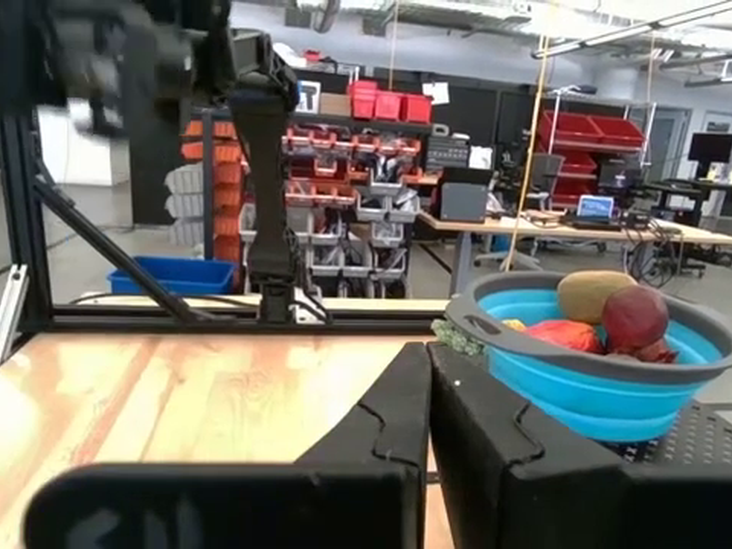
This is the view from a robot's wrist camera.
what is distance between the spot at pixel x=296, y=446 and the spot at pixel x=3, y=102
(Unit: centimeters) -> 42.8 cm.
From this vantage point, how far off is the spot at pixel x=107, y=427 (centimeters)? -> 54.7 cm.
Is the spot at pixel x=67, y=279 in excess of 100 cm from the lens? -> Yep.
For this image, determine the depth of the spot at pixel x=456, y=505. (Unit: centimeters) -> 8.0 cm.
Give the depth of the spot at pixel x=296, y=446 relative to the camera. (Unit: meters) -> 0.541 m.
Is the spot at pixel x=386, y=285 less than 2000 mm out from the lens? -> Nope.
